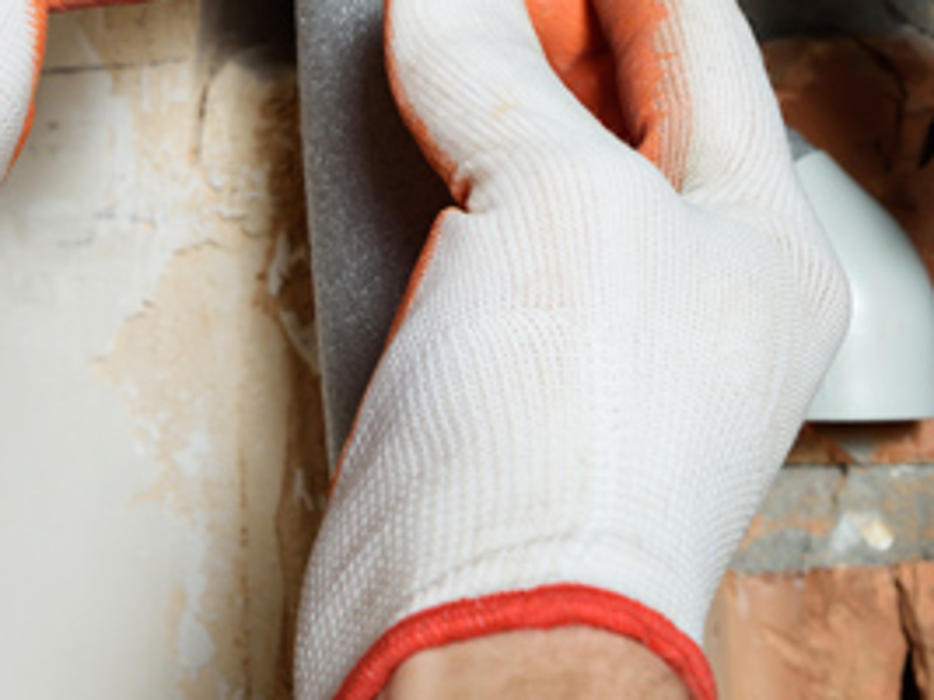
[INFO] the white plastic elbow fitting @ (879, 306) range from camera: 67.7 cm.
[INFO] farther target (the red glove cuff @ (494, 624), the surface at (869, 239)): The surface at (869, 239).
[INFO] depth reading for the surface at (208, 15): 75.2 cm.
